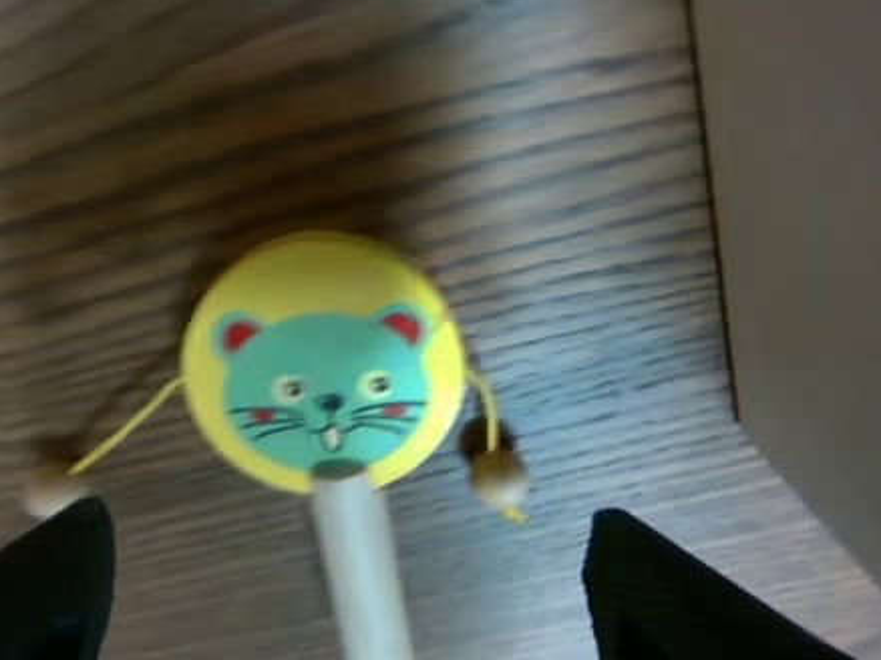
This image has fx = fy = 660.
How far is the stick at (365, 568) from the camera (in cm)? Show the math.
True size ≈ 1.4 cm
Edge pixels: (327, 577), (394, 562)
Apparent size = sqrt((394 - 327)^2 + (577 - 562)^2) = 69 px
Depth = focal length * true size / apparent size = 660 * 1.4 / 69 = 13.4 cm
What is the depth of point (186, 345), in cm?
11.6
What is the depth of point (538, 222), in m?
0.115
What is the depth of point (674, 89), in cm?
10.5
